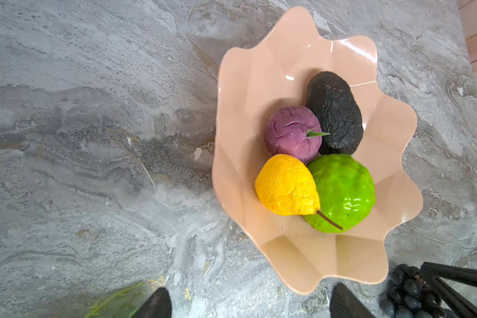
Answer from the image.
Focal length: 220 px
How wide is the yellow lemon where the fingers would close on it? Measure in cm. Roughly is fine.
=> 5 cm
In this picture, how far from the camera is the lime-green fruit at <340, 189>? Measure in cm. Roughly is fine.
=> 20 cm
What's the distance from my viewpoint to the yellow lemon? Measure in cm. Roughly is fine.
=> 18 cm
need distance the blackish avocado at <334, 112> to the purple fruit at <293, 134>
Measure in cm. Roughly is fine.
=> 6 cm
